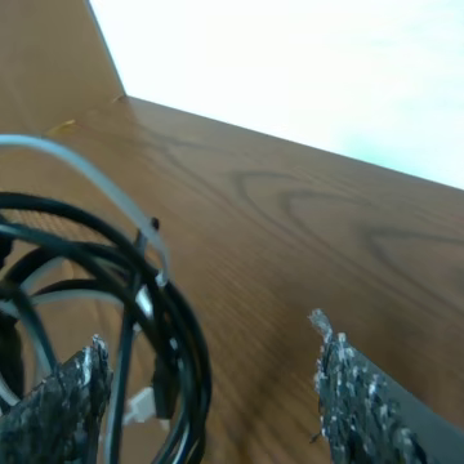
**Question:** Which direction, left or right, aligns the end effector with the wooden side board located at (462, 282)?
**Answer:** right

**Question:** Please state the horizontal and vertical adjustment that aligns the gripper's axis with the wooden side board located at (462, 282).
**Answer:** right by 209 mm / down by 108 mm

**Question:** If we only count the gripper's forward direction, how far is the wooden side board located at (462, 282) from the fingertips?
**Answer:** 219 mm

